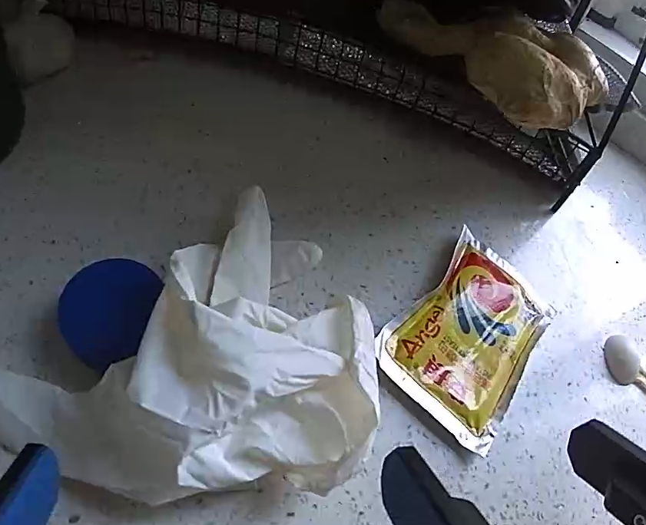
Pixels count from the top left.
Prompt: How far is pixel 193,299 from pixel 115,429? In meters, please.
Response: About 0.049 m

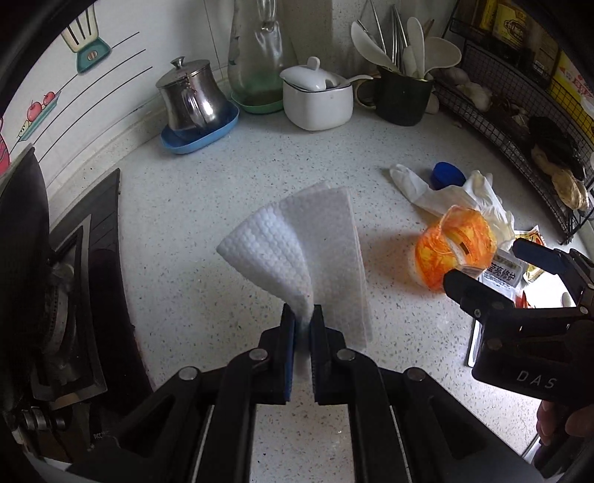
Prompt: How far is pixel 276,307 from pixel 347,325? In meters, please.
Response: About 0.070 m

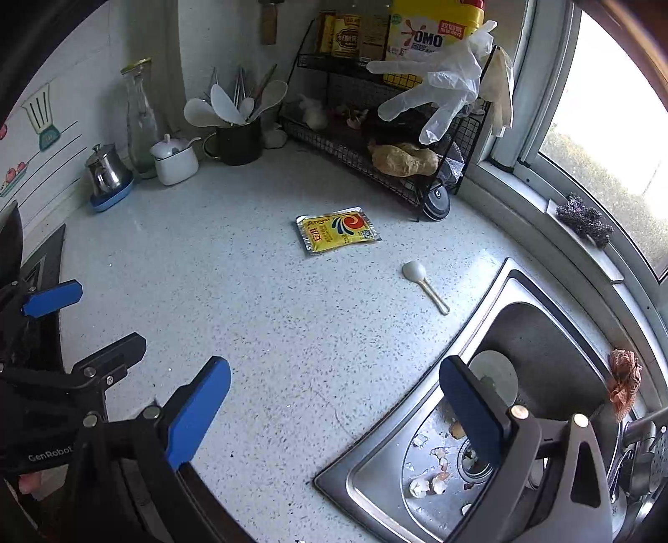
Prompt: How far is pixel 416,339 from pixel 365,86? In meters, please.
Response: About 0.499 m

